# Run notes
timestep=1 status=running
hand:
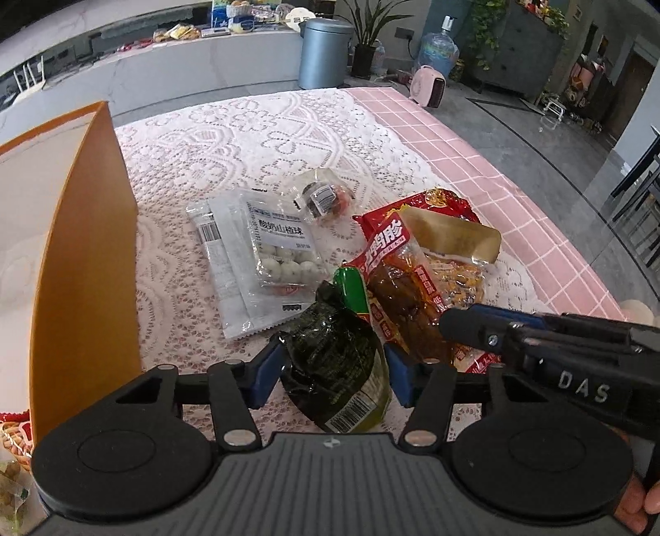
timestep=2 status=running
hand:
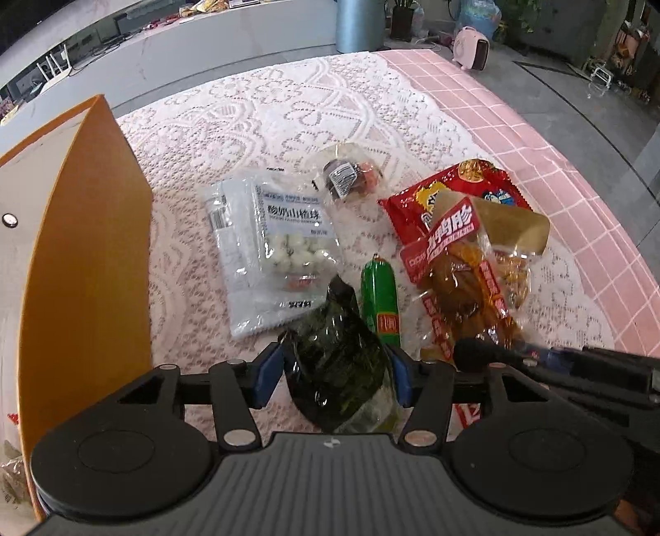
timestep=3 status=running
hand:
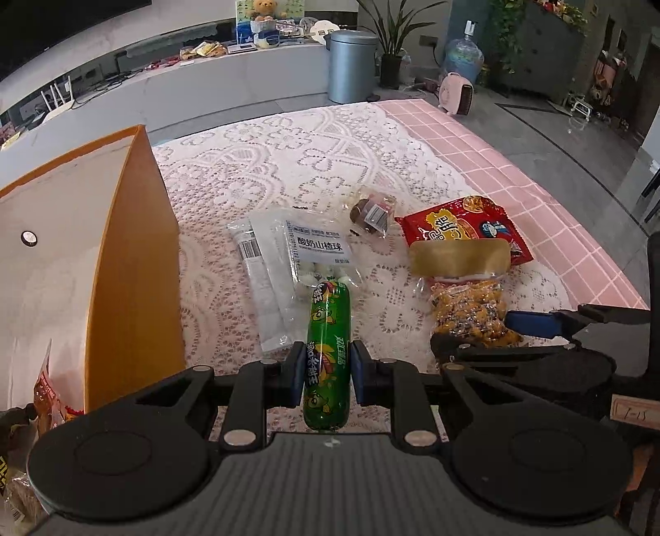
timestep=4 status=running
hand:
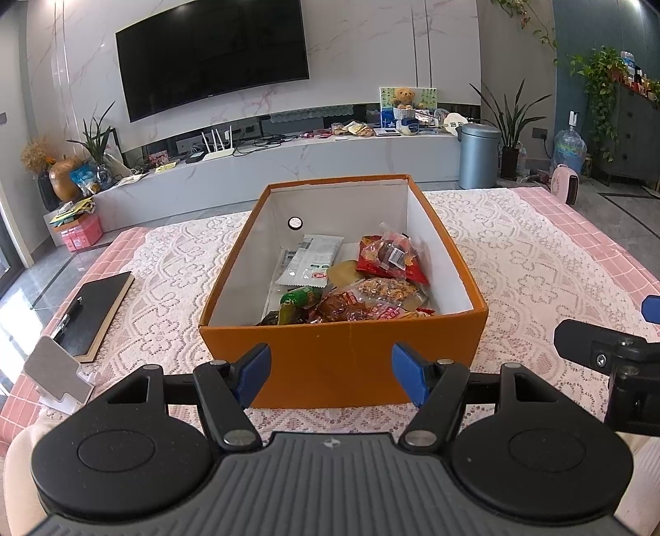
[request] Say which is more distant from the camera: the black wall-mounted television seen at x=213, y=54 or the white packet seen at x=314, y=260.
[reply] The black wall-mounted television
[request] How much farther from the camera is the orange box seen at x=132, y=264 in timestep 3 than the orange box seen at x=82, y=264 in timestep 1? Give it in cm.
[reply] 2.9 cm
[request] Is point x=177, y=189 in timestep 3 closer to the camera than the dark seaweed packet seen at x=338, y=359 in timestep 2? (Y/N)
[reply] N
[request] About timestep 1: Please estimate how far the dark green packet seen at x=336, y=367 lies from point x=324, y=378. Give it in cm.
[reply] Approximately 0.9 cm
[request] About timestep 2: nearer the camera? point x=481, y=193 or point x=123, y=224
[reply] Point x=123, y=224
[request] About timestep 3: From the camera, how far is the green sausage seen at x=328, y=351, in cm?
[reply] Approximately 14.4 cm
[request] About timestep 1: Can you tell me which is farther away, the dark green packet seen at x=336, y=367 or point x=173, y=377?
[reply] The dark green packet seen at x=336, y=367
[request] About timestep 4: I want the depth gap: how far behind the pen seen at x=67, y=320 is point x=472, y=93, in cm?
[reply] Approximately 133.2 cm
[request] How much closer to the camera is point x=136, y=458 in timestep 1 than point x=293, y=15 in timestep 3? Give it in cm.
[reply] 120.9 cm
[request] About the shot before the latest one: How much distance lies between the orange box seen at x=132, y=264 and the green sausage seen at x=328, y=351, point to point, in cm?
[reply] Approximately 11.8 cm
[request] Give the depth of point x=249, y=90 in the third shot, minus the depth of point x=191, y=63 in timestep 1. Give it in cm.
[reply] 23.3 cm
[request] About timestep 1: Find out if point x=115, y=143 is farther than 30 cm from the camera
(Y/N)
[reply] N
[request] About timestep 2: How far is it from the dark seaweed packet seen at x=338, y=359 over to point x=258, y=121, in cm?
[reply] Approximately 27.6 cm
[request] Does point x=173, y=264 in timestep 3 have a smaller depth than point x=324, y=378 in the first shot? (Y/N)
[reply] N
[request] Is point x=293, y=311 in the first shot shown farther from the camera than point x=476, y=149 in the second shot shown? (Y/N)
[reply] N
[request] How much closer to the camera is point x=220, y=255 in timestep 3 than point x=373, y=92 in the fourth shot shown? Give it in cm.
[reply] 144.3 cm
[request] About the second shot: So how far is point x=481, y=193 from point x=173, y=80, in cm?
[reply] Approximately 159.7 cm
